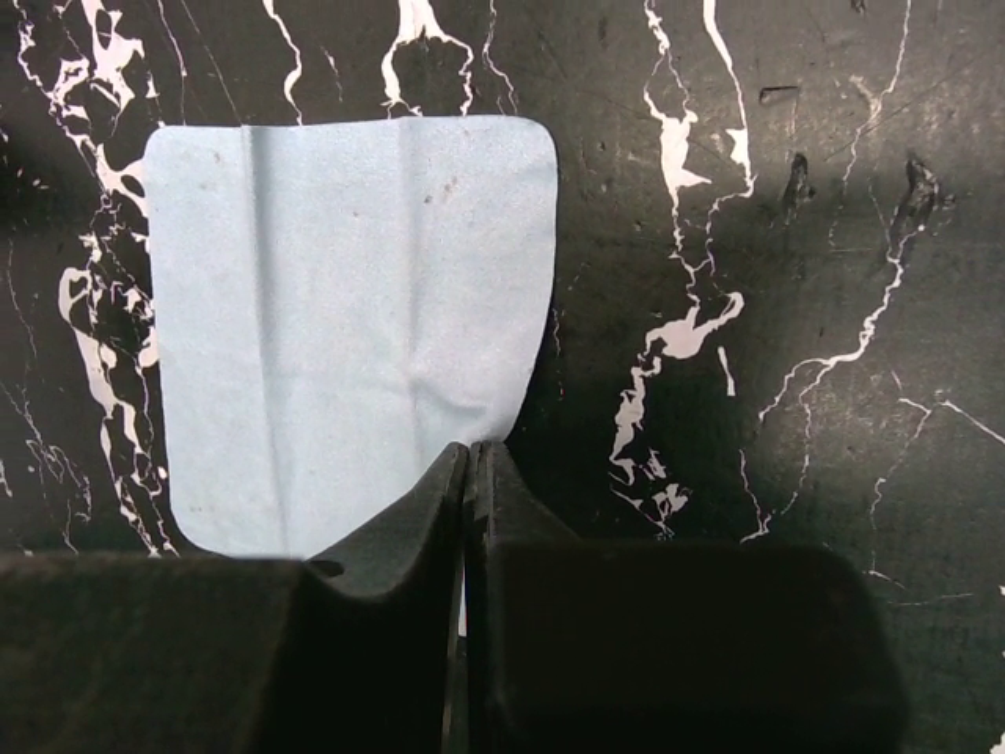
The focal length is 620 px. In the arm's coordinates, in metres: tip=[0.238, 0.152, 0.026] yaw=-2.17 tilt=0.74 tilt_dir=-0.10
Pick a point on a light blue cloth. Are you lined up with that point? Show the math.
Light blue cloth: pixel (354, 274)
Going straight down, the gripper lands at: (492, 435)
Gap right in the image ≈ -0.040 m
Gap up in the image ≈ 0.041 m
Image right, in the arm's axes = (cos(yaw), sin(yaw)) = (cos(-2.17), sin(-2.17)) = (-0.564, -0.826)
Image up, in the arm's axes = (-sin(yaw), cos(yaw)) = (0.826, -0.564)
Move = gap right * image right + gap up * image up = -0.040 * (-0.564, -0.826) + 0.041 * (0.826, -0.564) = (0.056, 0.010) m
New position = tip + move = (0.238, 0.152) + (0.056, 0.010) = (0.294, 0.162) m
Distance to move = sqrt(0.056^2 + 0.010^2) = 0.057 m
Lined up (within 0.02 m)? 0.057 >= 0.02, so no
